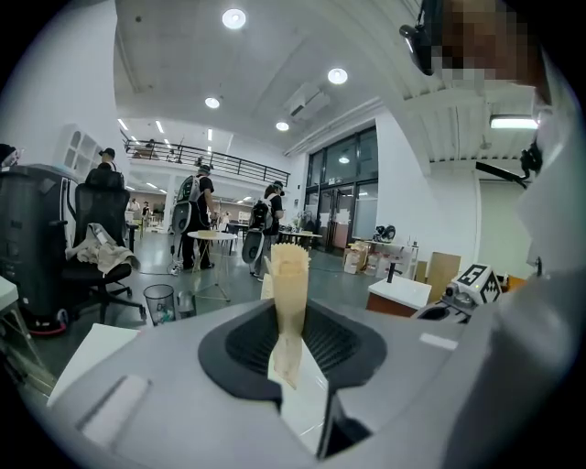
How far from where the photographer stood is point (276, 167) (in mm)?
6658

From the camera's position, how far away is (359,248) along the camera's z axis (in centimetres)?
304.2

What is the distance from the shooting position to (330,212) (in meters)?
5.20

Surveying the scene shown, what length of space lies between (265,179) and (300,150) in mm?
2251

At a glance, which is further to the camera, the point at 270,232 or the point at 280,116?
the point at 280,116

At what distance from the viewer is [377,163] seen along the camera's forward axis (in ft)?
11.76

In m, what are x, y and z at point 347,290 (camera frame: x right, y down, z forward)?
(0.885, 0.906, 1.947)

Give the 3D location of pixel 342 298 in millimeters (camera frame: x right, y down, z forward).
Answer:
(721, 903, 1716)

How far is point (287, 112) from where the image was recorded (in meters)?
4.61

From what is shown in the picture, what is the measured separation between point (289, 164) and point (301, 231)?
5.94 meters

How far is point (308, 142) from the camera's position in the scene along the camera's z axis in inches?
221.64

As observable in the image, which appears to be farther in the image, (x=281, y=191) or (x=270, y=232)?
(x=281, y=191)

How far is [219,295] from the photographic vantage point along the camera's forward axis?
1363mm

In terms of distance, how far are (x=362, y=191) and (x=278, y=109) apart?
459.2 cm

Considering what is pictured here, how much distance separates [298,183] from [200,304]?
6212 millimetres

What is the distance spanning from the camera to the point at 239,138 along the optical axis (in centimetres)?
566.1

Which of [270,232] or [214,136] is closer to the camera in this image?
[270,232]
